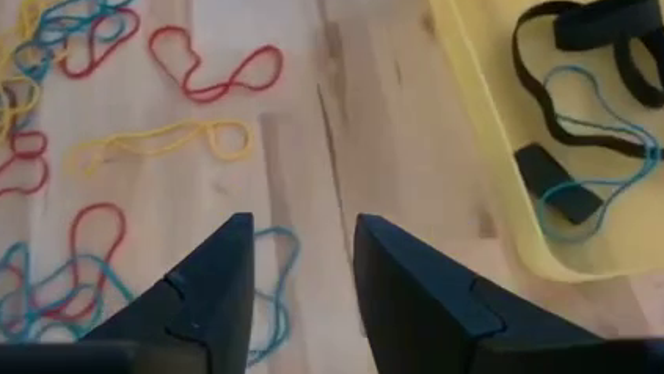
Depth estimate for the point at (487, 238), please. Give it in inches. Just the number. 12.4
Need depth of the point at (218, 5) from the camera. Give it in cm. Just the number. 39.0
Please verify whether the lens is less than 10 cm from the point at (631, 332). no
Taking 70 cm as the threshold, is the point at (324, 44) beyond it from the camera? no
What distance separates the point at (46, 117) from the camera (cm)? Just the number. 37.5
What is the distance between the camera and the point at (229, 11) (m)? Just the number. 0.387
